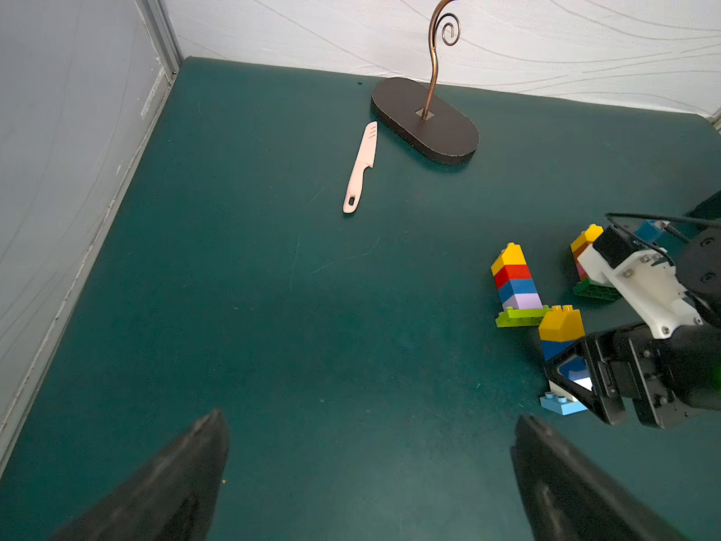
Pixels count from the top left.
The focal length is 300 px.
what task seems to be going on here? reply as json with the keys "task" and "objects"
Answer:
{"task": "stacking or handling toy building blocks with a robot arm", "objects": ["toy building blocks", "robot arm"]}
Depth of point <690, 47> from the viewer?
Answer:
0.541m
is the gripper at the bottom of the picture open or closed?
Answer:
wide open
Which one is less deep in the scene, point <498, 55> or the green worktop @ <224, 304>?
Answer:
The green worktop @ <224, 304>
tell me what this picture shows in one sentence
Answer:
a dark green table seen from above, with a pale pink plastic knife, a dark oval stand with a curly copper rod, and another robot arm on the right near some small stacks of colourful toy bricks.
